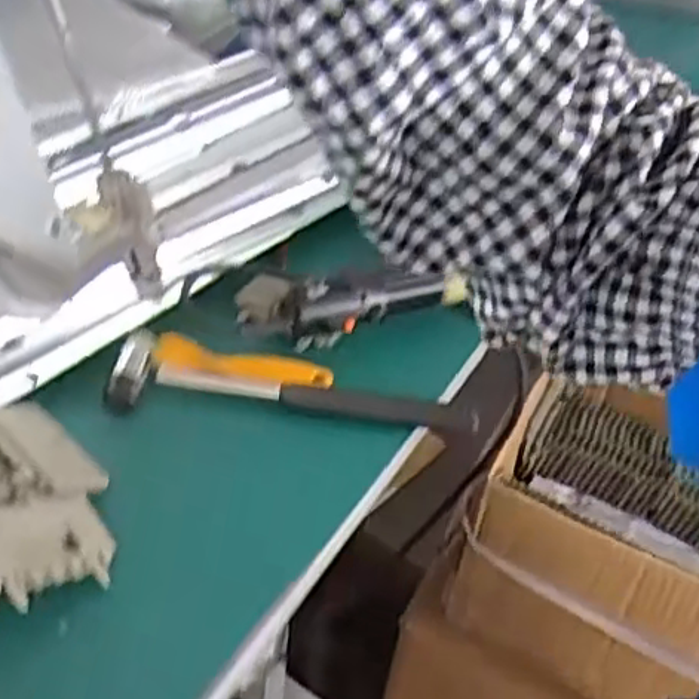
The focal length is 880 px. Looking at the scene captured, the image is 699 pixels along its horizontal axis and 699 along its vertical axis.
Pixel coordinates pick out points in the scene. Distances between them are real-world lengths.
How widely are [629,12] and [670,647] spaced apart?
65.0cm

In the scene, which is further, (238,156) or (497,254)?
(238,156)

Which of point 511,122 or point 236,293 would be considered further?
point 236,293

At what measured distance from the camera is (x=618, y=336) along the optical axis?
0.329 meters

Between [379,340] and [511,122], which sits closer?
[511,122]

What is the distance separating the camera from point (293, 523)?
0.633 meters

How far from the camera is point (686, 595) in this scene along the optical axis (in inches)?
25.34

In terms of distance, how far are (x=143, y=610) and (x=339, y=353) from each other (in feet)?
0.743

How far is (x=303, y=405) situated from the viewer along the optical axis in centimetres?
59.0

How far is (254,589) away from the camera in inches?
25.18

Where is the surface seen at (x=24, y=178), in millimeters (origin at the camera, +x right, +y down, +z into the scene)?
(-82, -43, 218)

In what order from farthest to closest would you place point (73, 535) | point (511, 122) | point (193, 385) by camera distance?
1. point (193, 385)
2. point (73, 535)
3. point (511, 122)

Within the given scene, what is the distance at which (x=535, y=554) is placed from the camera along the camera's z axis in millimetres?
689

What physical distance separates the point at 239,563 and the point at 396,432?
0.153 m

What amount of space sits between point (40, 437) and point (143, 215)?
27.4cm

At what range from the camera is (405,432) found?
59.6 cm

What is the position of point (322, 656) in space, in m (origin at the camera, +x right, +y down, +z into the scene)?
(-0.029, 0.328, 0.944)

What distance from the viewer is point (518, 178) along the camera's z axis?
0.967 feet

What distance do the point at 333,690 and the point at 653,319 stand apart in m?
0.754

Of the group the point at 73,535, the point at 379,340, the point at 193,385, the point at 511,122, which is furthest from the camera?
the point at 379,340

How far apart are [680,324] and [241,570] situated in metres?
0.416

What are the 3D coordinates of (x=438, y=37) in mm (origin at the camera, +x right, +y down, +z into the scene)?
(26, -90, 252)

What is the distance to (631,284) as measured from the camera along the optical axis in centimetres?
31.8
